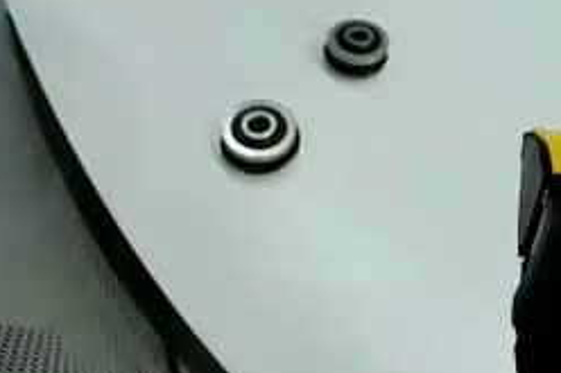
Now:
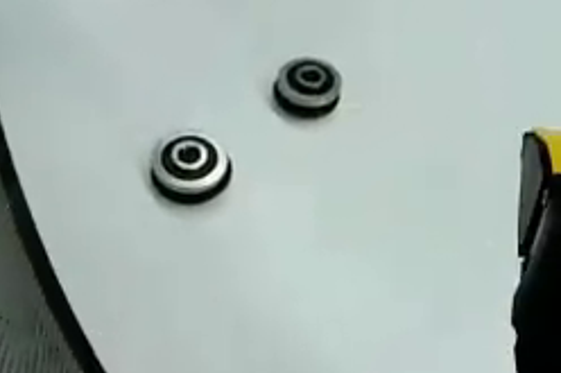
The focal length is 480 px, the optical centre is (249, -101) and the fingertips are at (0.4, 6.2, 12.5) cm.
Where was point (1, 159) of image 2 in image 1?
[57, 150]
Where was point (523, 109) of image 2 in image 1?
[556, 59]
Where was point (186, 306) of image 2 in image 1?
[276, 274]
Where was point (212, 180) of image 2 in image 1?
[282, 148]
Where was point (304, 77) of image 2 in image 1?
[353, 37]
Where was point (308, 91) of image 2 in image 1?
[358, 50]
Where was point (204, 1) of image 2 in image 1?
out of view
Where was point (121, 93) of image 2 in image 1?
[174, 74]
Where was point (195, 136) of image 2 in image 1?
[263, 106]
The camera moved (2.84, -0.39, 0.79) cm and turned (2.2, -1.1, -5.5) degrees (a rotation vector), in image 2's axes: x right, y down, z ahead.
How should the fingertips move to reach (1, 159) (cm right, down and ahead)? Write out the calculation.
Same point in image 1: (57, 150)
Lens distortion: too large to triangulate
Estimated depth ~ 23.6 cm
Right of the camera ~ -15.3 cm
Down from the camera ~ 16.1 cm
From the fingertips = (right, down, depth) - fingertips = (-15.3, 16.1, 23.6) - (0.4, 6.2, 12.5) = (-15.7, 9.9, 11.1) cm
Between the fingers? no
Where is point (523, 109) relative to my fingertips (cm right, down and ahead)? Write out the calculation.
Same point in image 1: (556, 59)
Lens distortion: too large to triangulate
Estimated depth ~ 28.2 cm
Right of the camera ~ 19.9 cm
Down from the camera ~ 15.3 cm
From the fingertips = (right, down, depth) - fingertips = (19.9, 15.3, 28.2) - (0.4, 6.2, 12.5) = (19.5, 9.1, 15.7) cm
Between the fingers? no
